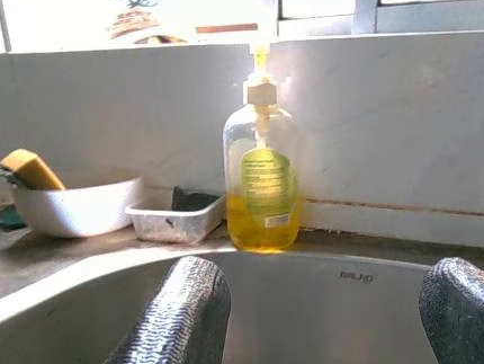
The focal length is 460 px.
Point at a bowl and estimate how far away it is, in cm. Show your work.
Position in the image: (91, 205)
Edge pixels: (17, 209), (138, 201)
Size in the image = sqrt((138 - 17)**2 + (209 - 201)**2) = 121 px
Physical size ~ 11.5 cm
Depth = focal length * physical size / size in the image = 460 * 11.5 / 121 = 43.7 cm
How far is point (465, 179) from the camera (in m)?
0.408
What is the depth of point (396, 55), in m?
0.400
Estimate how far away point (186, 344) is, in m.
0.068
